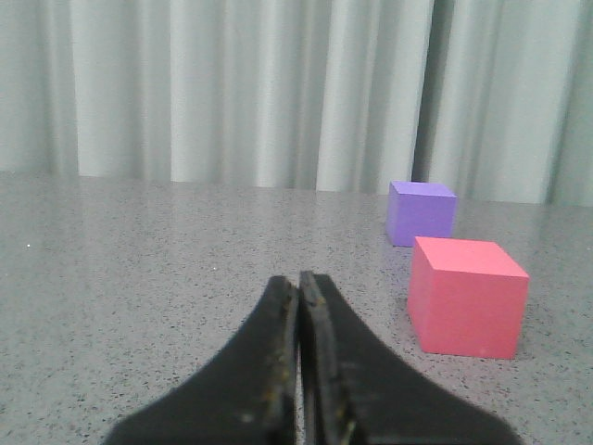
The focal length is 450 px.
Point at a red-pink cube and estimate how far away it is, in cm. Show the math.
Pixel: (468, 287)
Edge pixels: (408, 292), (525, 302)
Span in pixels = √((525 - 408)² + (302 - 292)²) = 117 px
Physical span ≈ 8.0 cm
Depth = focal length · physical span / span in pixels = 450 · 8.0 / 117 = 30.8 cm
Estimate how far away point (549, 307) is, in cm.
37.5
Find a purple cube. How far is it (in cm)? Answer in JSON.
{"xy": [421, 210], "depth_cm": 47.9}
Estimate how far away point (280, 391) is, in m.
0.066
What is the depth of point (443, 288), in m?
0.291
